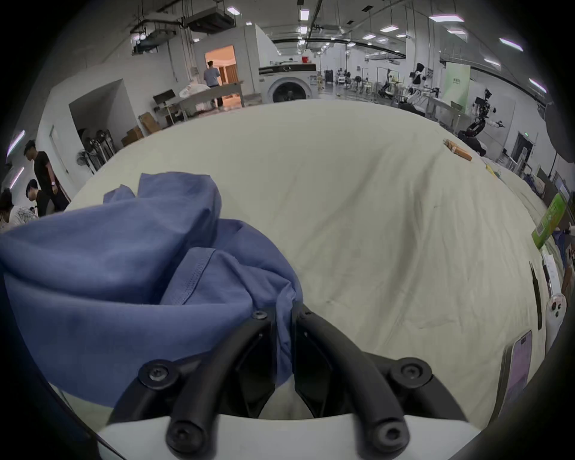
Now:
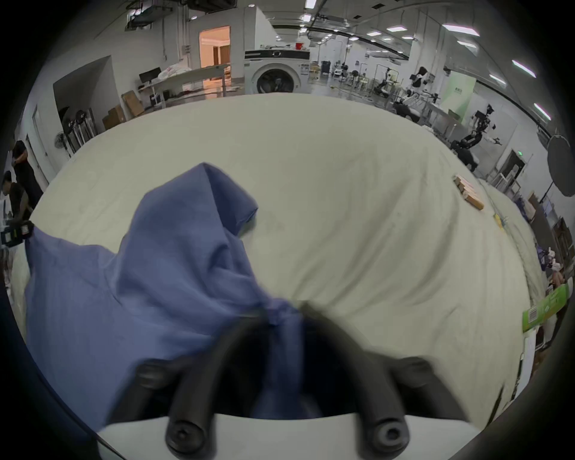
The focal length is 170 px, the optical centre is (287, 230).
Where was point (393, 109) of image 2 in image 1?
[398, 109]
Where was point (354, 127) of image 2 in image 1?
[364, 115]
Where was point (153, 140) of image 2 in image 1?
[217, 128]
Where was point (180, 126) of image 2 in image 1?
[236, 120]
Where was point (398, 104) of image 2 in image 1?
[402, 103]
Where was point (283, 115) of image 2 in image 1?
[313, 111]
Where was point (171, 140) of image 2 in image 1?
[236, 126]
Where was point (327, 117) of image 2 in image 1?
[344, 110]
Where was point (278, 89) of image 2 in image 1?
[290, 100]
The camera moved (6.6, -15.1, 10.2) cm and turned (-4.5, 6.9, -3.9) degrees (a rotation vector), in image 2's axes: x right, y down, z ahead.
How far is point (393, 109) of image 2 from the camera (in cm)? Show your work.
Same point in image 1: (398, 109)
Lens distortion: too large to triangulate
Depth ≈ 303.0 cm
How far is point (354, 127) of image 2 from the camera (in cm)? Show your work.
Same point in image 1: (364, 115)
Lens distortion: too large to triangulate
Depth ≈ 31.9 cm
